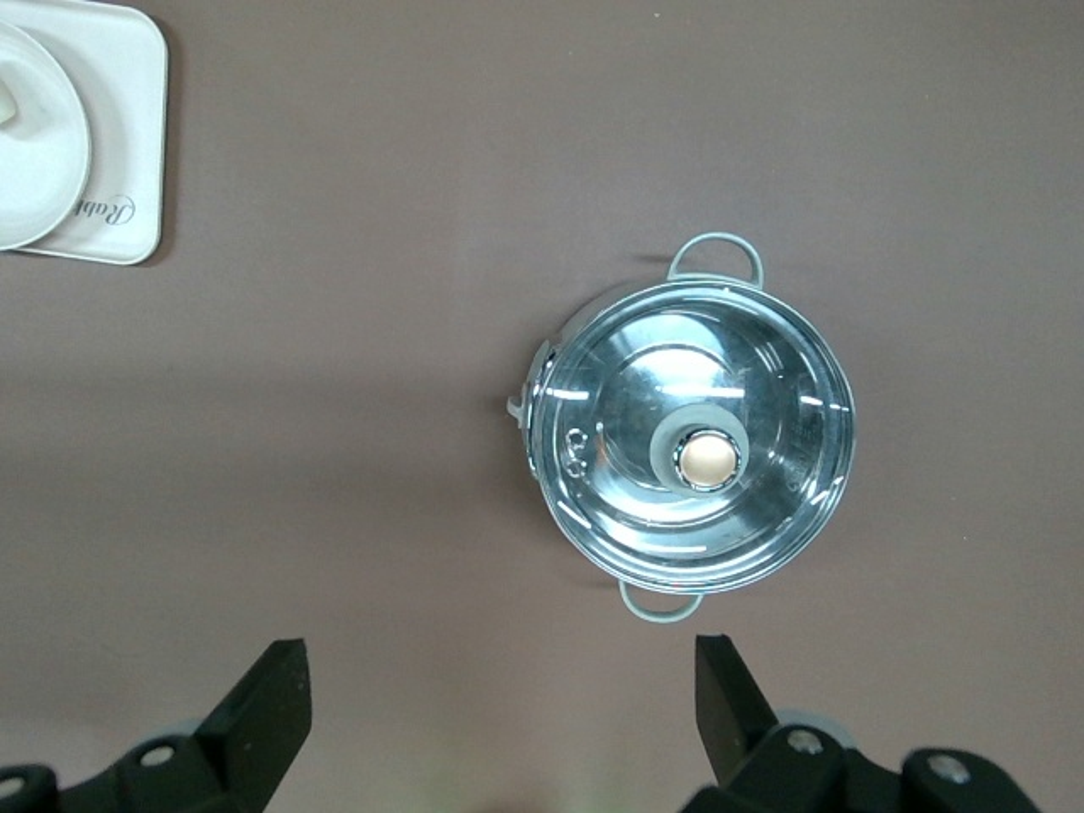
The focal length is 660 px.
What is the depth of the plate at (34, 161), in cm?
56.4
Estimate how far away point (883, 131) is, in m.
0.58
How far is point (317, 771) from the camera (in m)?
0.69
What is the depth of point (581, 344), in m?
0.50
